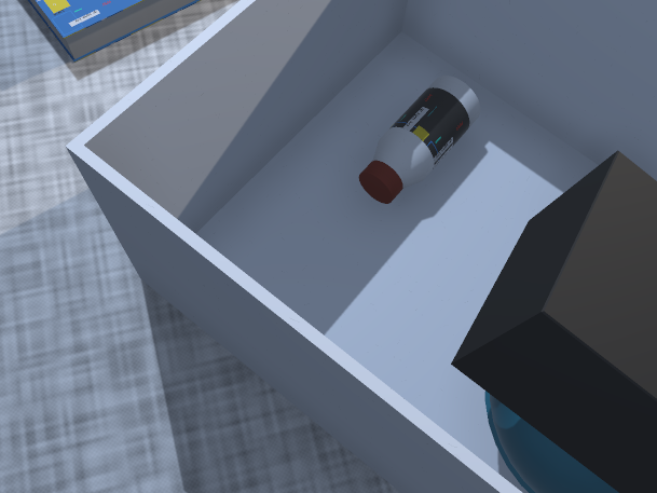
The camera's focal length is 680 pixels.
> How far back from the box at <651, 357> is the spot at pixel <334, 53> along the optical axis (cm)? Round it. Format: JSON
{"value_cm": 19}
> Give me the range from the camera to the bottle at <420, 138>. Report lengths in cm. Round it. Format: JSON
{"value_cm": 48}
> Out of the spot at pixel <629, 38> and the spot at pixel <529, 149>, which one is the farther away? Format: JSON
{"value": "spot at pixel <529, 149>"}
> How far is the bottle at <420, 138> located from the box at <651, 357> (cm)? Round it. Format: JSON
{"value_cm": 24}
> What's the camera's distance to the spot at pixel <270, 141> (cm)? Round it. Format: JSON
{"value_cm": 50}
